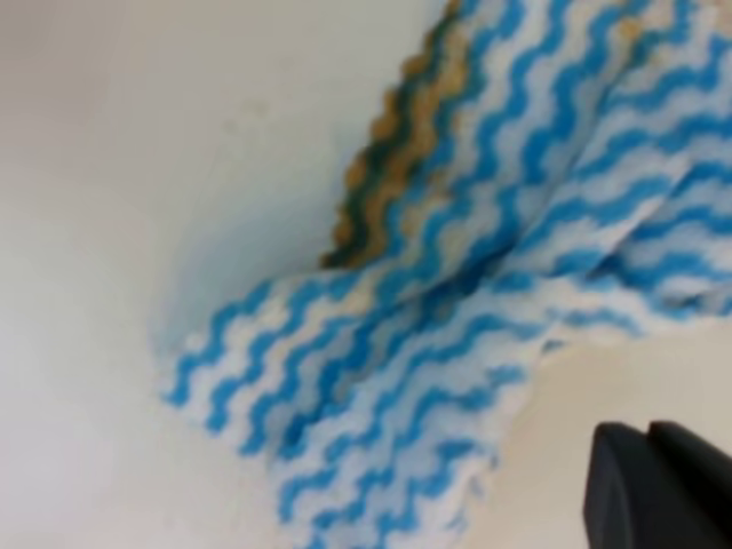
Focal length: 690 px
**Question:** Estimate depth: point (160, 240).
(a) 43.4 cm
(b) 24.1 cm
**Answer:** b

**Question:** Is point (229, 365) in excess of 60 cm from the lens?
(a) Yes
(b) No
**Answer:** b

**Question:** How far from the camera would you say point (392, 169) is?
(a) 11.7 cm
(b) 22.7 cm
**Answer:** b

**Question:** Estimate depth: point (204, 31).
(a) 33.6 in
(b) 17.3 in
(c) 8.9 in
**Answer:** c

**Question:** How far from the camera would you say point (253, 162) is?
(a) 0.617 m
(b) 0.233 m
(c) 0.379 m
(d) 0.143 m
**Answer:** b

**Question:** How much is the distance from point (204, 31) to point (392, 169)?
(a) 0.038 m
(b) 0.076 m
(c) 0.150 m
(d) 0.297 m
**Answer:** b

